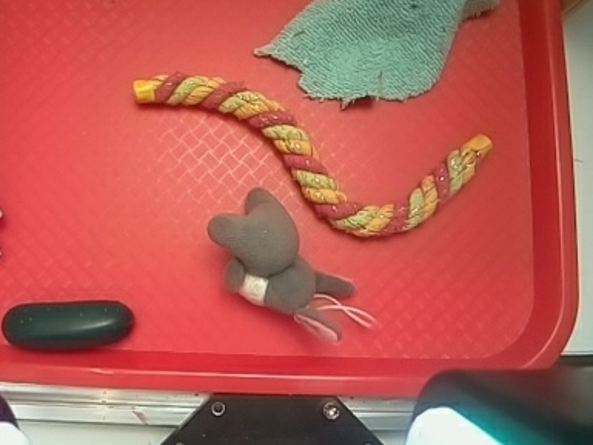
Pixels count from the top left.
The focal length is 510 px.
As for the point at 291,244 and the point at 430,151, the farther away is the point at 430,151.
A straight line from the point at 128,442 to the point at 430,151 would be 24.5 cm long.
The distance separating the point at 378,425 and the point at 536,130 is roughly 19.9 cm.
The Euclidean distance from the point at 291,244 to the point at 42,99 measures 17.5 cm.
